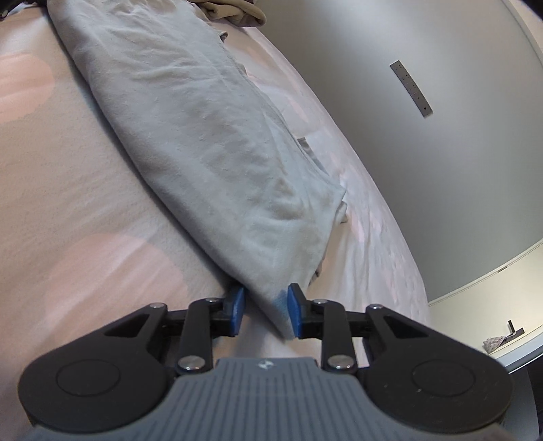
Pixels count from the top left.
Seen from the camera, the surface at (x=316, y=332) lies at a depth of 0.095 m.
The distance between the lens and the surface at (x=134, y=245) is 0.110 m.
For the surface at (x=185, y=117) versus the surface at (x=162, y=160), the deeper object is the surface at (x=185, y=117).
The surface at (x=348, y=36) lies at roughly 1.160 m from the camera.
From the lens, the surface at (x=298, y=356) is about 0.161 m away.
